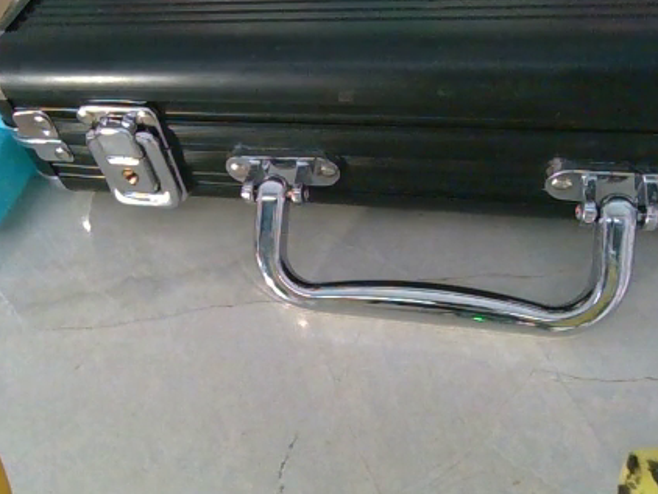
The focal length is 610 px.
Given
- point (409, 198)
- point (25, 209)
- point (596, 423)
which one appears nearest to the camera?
point (596, 423)

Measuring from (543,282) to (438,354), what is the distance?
0.133 feet

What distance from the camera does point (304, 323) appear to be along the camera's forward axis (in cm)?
18.6

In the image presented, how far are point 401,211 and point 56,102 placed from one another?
0.116m

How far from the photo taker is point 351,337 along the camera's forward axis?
180 mm

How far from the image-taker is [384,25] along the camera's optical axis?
0.163 metres

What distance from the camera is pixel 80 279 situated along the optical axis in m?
0.207

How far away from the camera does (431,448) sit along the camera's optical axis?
0.158 metres

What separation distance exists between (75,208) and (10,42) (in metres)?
0.066

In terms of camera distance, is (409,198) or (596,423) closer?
(596,423)

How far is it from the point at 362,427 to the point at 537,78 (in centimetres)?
9.9

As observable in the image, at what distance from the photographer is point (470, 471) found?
153 mm

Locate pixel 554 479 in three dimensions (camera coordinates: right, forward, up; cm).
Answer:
(5.5, 15.0, -5.6)

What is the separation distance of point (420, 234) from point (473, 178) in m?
0.031

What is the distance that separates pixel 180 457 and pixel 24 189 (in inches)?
5.49

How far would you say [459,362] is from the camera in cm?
17.2

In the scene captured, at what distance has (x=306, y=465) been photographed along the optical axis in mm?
159

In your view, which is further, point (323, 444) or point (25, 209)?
point (25, 209)

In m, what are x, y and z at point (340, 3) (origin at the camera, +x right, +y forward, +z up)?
(0.003, 0.171, 0.068)

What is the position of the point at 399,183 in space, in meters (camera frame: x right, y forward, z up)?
(0.021, 0.185, 0.019)

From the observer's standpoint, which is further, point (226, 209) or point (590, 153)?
point (226, 209)

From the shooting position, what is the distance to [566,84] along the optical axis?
150 millimetres

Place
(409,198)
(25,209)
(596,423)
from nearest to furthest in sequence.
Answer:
1. (596,423)
2. (409,198)
3. (25,209)
